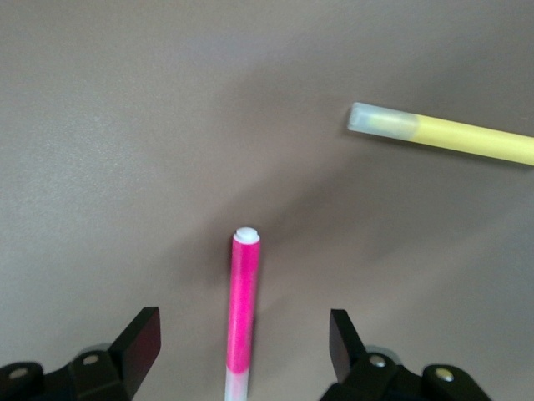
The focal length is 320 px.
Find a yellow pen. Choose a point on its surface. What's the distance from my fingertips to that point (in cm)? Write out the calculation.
Where the fingertips would meet: at (247, 319), depth ≈ 16.4 cm
Yellow pen: at (373, 120), depth ≈ 17.7 cm
Ahead = object depth − fingertip depth = 17.7 − 16.4 = 1.3 cm
Right of the fingertips ≈ 6.8 cm
Down from the fingertips ≈ -10.4 cm
Straight-line distance = √(ahead² + right² + down²) = √(1.3² + 6.8² + (-10.4)²) = 12.5 cm
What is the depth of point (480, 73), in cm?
18.4
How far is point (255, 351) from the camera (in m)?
0.219
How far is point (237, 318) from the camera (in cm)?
20.3
